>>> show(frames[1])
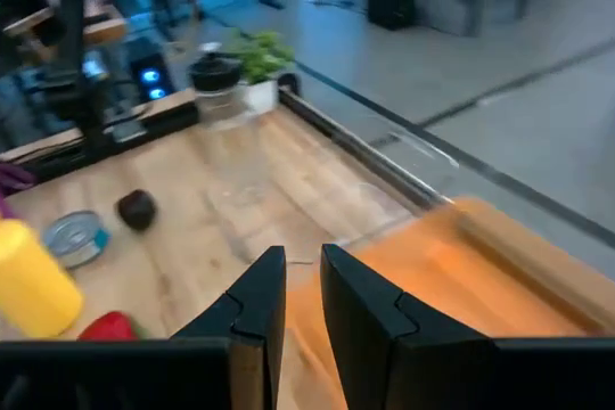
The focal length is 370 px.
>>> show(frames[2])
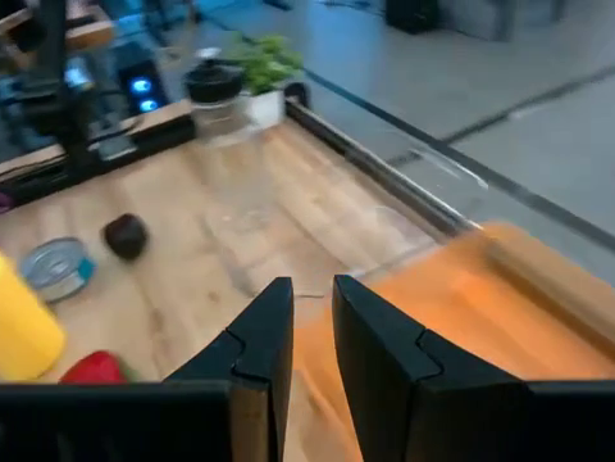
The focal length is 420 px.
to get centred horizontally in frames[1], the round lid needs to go right.
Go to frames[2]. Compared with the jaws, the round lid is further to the left in the image.
